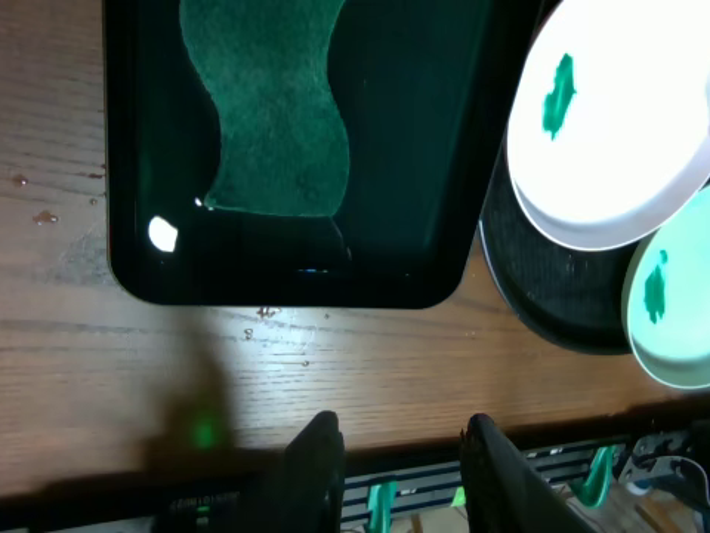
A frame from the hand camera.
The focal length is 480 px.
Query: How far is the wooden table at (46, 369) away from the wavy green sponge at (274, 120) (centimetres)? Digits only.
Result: 19.7
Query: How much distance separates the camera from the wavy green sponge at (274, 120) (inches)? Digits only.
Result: 9.2
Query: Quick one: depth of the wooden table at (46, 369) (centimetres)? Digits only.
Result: 29.2
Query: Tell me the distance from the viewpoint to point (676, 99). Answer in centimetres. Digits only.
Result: 30.8
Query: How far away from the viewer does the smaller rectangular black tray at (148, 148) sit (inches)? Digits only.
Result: 9.7
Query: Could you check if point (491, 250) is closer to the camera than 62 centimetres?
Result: yes
